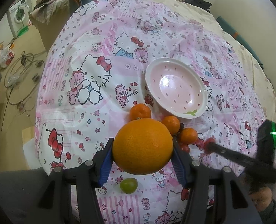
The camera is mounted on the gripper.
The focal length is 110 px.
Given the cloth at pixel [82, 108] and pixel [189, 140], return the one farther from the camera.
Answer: Pixel [189, 140]
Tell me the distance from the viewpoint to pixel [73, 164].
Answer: 0.160 m
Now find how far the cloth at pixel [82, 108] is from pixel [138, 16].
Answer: 0.431 m
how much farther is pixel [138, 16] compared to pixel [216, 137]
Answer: 0.081 m
